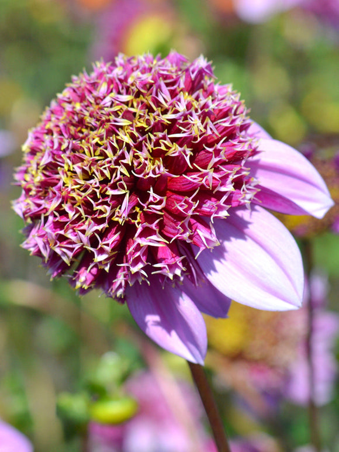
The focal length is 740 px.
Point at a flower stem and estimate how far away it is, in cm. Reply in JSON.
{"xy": [310, 356], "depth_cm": 23.2}
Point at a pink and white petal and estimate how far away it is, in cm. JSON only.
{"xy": [255, 261], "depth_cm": 17.9}
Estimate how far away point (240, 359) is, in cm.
30.6
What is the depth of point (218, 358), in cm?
30.1
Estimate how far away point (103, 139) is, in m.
0.18
